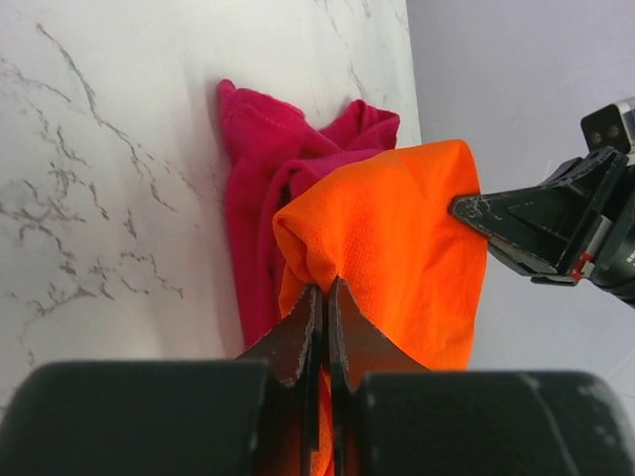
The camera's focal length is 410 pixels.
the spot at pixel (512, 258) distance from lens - 30.2 cm.
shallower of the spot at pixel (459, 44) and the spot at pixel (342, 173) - The spot at pixel (342, 173).
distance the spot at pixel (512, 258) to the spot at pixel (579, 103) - 27.5 cm.
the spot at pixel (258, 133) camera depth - 16.5 cm.
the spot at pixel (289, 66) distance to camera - 23.2 cm.
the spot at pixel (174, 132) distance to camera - 16.0 cm.
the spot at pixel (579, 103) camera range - 45.5 cm.
